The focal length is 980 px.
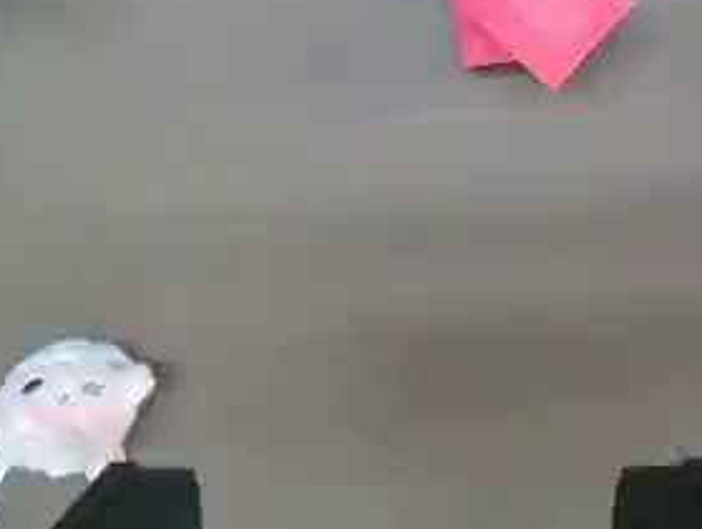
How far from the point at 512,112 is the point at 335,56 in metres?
0.11

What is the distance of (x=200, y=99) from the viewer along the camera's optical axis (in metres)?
0.60

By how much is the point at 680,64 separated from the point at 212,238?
307 mm

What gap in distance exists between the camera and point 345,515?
658 millimetres

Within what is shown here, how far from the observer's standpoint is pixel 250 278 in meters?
0.63

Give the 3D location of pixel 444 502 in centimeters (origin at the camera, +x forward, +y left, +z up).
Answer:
(64.7, -6.2, -15.4)

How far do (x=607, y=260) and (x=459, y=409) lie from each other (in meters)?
0.14

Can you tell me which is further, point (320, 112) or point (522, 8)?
point (320, 112)

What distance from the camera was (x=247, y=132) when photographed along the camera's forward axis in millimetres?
604

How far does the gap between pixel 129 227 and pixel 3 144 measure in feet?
0.30

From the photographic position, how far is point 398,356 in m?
0.63

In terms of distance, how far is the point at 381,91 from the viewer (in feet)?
1.92

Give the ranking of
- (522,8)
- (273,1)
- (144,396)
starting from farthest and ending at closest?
(144,396)
(273,1)
(522,8)

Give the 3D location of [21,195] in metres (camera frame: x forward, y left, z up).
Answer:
(0.634, 0.203, 0.045)

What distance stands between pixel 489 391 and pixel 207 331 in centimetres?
18.3

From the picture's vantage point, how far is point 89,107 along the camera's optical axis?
0.61m

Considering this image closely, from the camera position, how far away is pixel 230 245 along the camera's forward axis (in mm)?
623

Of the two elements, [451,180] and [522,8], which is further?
[451,180]

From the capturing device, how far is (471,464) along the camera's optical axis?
639 mm

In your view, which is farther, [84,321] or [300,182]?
[84,321]

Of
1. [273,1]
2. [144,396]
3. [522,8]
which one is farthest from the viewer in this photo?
[144,396]

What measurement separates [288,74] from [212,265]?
130mm

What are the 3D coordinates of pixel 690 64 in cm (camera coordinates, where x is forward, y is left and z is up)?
(55.6, -20.3, 12.0)
